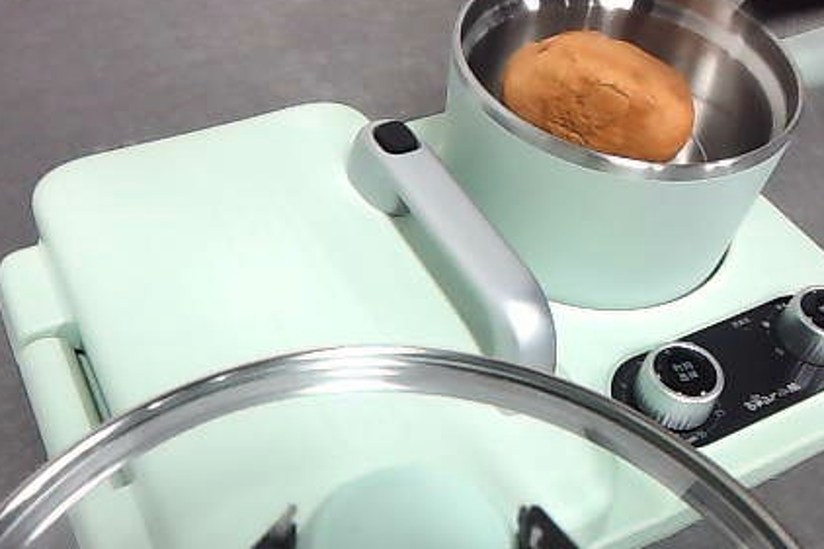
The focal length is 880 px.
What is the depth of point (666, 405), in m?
0.364
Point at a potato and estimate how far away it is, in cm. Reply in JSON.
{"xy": [600, 94], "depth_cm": 39.9}
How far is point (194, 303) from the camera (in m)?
0.358
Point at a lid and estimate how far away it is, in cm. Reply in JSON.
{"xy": [707, 536], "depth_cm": 17.4}
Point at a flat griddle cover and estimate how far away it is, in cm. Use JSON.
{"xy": [229, 262], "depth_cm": 37.4}
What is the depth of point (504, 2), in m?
0.431
